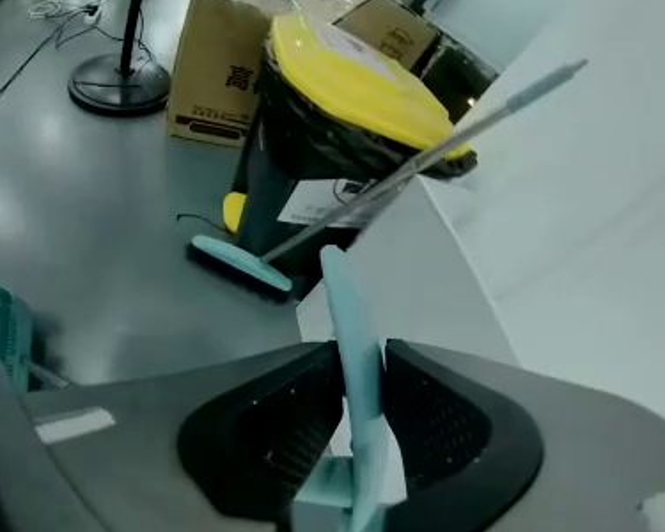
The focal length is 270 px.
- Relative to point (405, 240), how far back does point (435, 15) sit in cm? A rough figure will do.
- 45 centimetres
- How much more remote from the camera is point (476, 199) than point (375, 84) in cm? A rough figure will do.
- 13 centimetres
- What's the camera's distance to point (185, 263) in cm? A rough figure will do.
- 64 centimetres
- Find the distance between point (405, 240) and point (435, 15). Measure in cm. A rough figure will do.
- 126 centimetres
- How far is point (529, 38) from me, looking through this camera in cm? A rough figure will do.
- 53 centimetres
